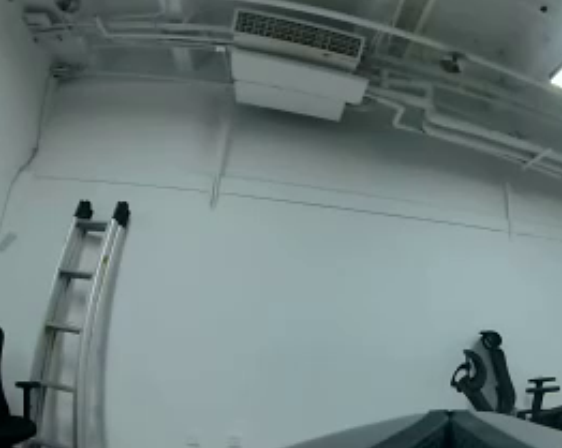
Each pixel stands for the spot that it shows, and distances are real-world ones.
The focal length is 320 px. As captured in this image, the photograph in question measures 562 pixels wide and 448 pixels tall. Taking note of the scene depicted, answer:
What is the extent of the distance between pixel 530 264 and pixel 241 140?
21.974 feet

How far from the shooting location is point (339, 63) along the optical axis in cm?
529.8

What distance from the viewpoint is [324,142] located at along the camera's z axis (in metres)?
6.867

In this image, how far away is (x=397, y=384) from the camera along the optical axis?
16.758ft

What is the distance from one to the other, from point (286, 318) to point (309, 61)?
429.3 centimetres

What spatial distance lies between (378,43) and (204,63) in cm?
371.6

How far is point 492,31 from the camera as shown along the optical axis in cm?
510.0

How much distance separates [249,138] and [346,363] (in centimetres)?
467.9

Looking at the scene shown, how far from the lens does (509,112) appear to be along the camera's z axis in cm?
624.5

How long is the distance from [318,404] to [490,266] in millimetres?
4324

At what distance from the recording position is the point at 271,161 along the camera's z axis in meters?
6.769

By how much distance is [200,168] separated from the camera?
6802 mm

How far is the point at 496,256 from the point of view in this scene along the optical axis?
18.807 ft

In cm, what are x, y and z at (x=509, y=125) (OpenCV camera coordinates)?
(496.0, -253.4, 619.8)

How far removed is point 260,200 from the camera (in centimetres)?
648.4

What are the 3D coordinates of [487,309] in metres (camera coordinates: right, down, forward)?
(3.916, 1.700, 5.364)

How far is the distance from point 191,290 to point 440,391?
4.739 m

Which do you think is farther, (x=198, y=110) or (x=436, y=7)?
(x=198, y=110)

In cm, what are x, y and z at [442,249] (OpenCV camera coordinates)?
(308.9, 47.3, 588.4)
